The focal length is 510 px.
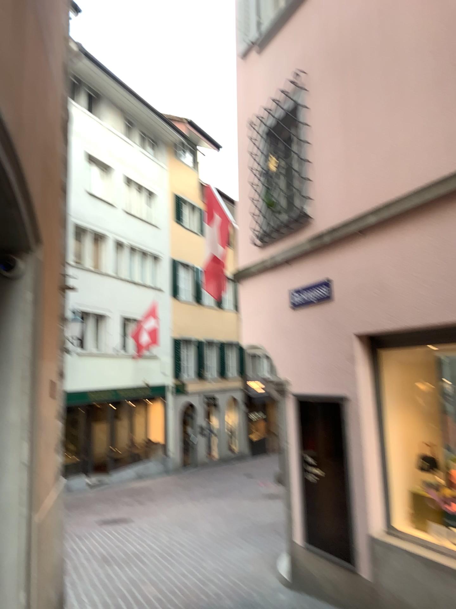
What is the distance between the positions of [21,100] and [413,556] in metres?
4.25

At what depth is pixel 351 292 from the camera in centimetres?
477

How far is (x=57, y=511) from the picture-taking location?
403 centimetres

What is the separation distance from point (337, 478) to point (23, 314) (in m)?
3.41

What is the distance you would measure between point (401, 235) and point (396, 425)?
1.81 m

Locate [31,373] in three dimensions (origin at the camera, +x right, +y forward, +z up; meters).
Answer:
(-1.21, 3.11, -0.43)

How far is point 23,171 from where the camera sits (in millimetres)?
2807

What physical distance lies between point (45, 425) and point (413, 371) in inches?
130

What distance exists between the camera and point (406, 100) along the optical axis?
4.17 metres

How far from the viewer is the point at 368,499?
450 cm

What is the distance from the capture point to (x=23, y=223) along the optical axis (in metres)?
2.99

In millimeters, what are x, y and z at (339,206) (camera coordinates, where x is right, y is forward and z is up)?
(1077, 4941, 931)

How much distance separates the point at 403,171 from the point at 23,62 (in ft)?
9.67

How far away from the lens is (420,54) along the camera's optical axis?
404 cm

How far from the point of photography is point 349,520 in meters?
4.78

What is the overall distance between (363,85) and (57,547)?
4.75 meters

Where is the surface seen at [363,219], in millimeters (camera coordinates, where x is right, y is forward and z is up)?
(1207, 4559, 752)

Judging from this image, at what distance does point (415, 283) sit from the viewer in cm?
404
